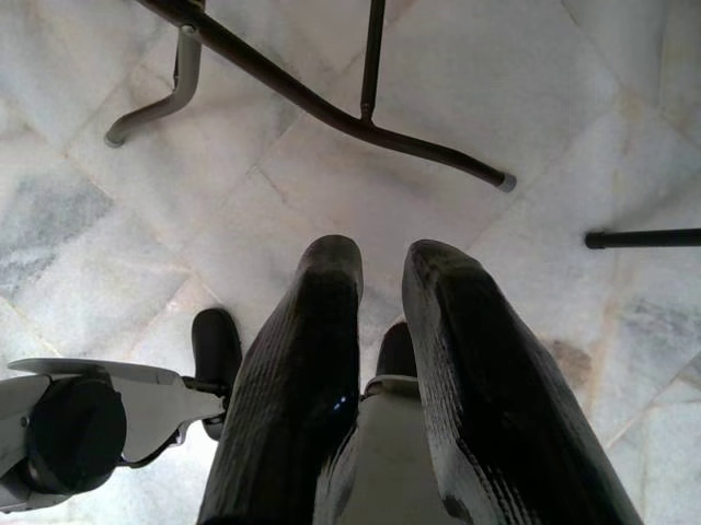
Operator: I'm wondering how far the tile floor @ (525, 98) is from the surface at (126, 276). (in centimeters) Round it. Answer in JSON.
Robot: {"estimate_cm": 68}
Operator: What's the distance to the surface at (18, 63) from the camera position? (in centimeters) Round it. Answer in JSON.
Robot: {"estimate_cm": 77}
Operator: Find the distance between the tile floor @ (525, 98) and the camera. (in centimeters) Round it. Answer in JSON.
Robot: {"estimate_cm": 67}
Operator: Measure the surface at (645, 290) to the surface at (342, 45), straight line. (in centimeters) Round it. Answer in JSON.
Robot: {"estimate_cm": 58}
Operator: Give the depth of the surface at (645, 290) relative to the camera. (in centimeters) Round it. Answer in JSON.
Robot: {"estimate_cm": 63}
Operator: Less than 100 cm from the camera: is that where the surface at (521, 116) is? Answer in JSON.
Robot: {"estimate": true}
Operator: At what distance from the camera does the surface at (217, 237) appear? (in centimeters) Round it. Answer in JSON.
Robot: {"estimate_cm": 69}
